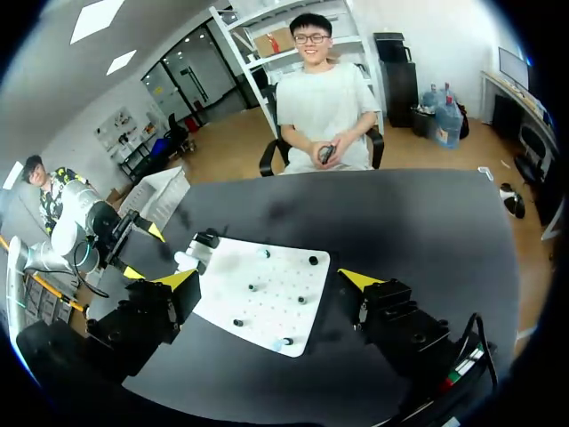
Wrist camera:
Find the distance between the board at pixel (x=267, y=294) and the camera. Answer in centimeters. about 25.8 centimeters
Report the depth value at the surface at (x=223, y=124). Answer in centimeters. about 369.9 centimeters
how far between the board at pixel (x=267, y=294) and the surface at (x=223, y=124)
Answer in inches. about 161.3 inches
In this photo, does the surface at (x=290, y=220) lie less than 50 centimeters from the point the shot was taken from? yes
